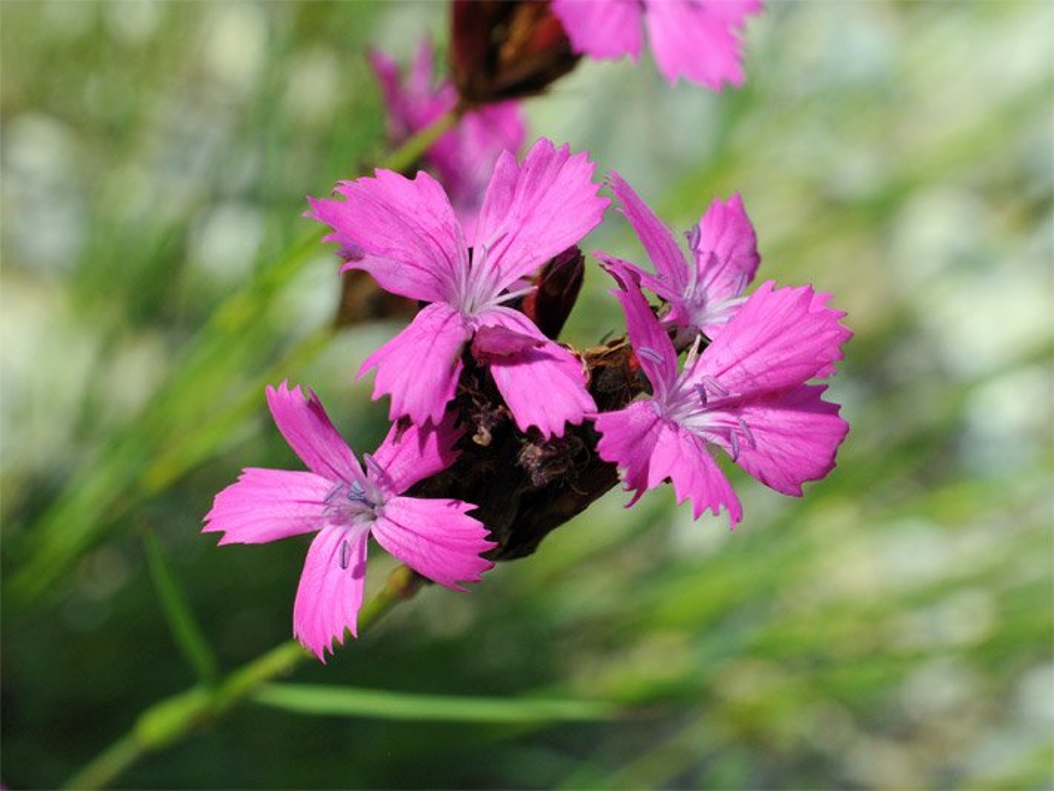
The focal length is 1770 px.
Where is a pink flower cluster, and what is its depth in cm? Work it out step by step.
Location: (530, 365)
Opposite edges: (205, 530), (748, 223)
Apparent size = √((748 − 205)² + (530 − 223)²) = 624 px
Physical size ≈ 4.2 cm
Distance = focal length × physical size / apparent size = 1770 × 4.2 / 624 = 11.9 cm
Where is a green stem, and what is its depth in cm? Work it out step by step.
Location: (223, 693)
Opposite edges: (66, 785), (419, 578)
Apparent size = √((419 − 66)² + (785 − 578)²) = 409 px
Physical size ≈ 3.3 cm
Distance = focal length × physical size / apparent size = 1770 × 3.3 / 409 = 14.3 cm
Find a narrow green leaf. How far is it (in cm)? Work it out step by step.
Location: (428, 705)
Opposite edges: (253, 696), (618, 714)
Apparent size = √((618 − 253)² + (714 − 696)²) = 365 px
Physical size ≈ 3.0 cm
Distance = focal length × physical size / apparent size = 1770 × 3.0 / 365 = 14.5 cm
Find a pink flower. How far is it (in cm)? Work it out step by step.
Location: (472, 281)
Opposite edges: (431, 177), (523, 429)
Apparent size = √((523 − 431)² + (429 − 177)²) = 268 px
Physical size ≈ 1.8 cm
Distance = focal length × physical size / apparent size = 1770 × 1.8 / 268 = 11.9 cm
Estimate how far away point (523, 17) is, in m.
0.149
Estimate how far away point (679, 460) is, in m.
0.116
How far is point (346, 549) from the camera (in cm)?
11.8
